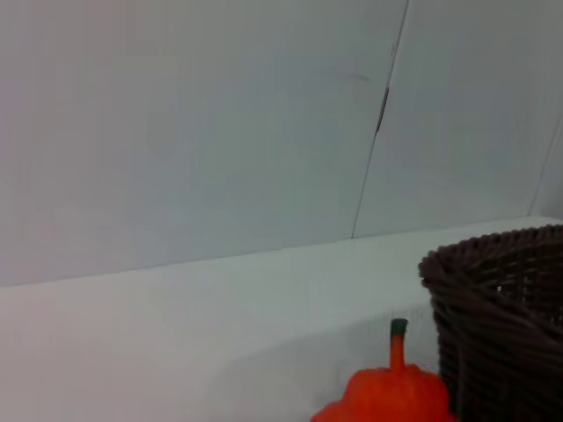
How far would I have to move to get from point (x=370, y=142) to the basket wall at (x=502, y=316) in a straight line? Report lengths in centimeters. -> 37
what is distance of the basket wall at (x=502, y=316) to the camera
Report lengths in centimeters. -> 32
Distance from camera: which is greater, point (x=549, y=116) or point (x=98, y=404)? -> point (x=549, y=116)
the depth at point (x=140, y=265)? Report lengths in centimeters. -> 56
From where this photo was taken, how far away is point (x=370, y=142)? Report lengths in centimeters. -> 67
between point (x=371, y=48) and point (x=561, y=391) which is further from camera -> point (x=371, y=48)
What distance is point (x=554, y=216) from the camera at? Report lengths in centimeters. -> 97
